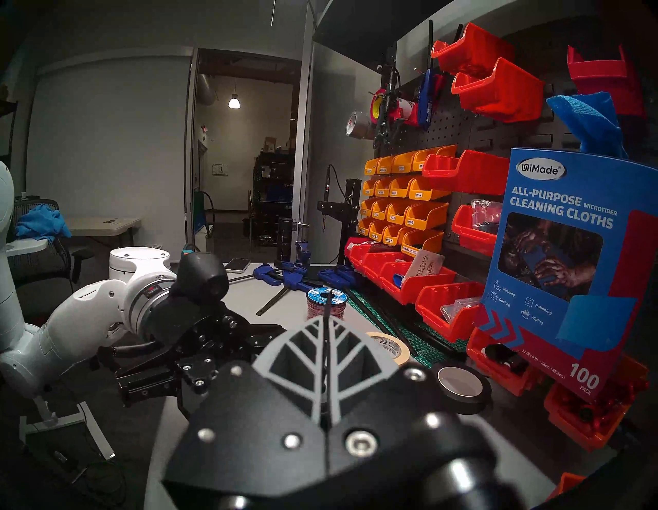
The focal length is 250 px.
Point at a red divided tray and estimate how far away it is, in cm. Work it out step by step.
Pixel: (474, 172)
Opposite edges: (462, 192), (467, 149)
Span in pixels = sqrt((467 - 462)**2 + (192 - 149)**2) = 43 px
True span ~ 7.8 cm
Distance = focal length * true span / span in pixels = 250 * 7.8 / 43 = 45.3 cm
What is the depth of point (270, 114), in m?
4.643
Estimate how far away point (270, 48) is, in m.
2.061
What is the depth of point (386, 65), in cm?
91.4
